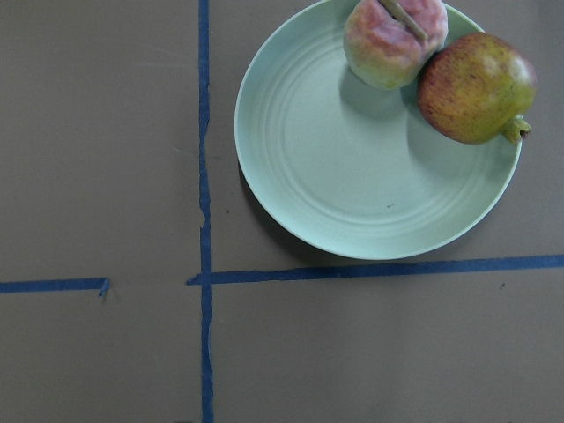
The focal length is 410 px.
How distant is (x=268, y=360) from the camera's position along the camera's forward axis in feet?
1.12

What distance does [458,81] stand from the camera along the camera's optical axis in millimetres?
287

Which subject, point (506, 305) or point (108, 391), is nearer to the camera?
point (506, 305)

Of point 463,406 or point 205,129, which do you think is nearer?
point 463,406

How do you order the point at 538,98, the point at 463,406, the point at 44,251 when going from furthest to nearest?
the point at 44,251 → the point at 538,98 → the point at 463,406

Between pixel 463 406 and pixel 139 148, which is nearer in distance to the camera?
pixel 463 406

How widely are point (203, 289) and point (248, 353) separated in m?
0.07

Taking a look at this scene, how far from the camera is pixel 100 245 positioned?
0.37 meters

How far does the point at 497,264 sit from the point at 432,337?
0.08 m

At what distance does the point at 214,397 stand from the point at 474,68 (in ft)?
1.06

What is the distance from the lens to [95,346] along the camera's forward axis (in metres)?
0.36

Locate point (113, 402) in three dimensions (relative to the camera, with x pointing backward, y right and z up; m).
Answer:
(-0.352, -0.147, -0.166)

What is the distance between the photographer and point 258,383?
13.41 inches

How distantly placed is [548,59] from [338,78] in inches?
7.11

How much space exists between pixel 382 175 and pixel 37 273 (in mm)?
325

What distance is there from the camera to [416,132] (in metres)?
0.35

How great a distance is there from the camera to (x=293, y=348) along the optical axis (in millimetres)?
342

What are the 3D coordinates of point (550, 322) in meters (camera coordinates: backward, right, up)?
(-0.322, 0.212, -0.089)

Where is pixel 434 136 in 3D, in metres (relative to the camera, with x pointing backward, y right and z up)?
(-0.345, 0.128, 0.063)

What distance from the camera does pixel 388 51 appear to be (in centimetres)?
30.2

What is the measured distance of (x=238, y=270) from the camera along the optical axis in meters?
0.36

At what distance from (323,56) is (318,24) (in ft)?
0.09

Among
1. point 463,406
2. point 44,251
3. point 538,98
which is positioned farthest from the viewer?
point 44,251
